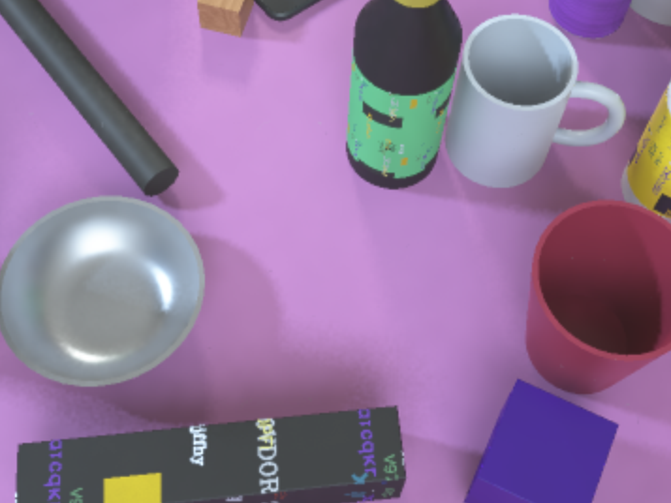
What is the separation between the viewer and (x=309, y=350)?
64.2 centimetres

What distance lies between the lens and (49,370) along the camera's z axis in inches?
23.92

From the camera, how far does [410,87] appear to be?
581mm

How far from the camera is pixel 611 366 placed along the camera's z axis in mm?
559

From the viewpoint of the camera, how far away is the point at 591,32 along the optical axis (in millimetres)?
727

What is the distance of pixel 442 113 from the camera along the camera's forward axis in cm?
62.7

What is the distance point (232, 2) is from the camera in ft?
2.321

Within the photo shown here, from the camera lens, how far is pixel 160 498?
0.562 m

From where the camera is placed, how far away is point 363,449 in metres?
0.574
